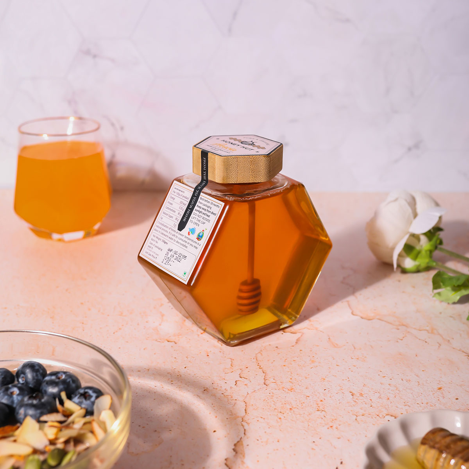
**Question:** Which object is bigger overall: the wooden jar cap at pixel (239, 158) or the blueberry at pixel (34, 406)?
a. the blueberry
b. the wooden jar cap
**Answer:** b

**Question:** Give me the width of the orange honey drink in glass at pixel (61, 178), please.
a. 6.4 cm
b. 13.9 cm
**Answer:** a

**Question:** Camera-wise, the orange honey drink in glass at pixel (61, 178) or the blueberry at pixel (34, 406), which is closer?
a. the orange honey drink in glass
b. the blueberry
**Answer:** b

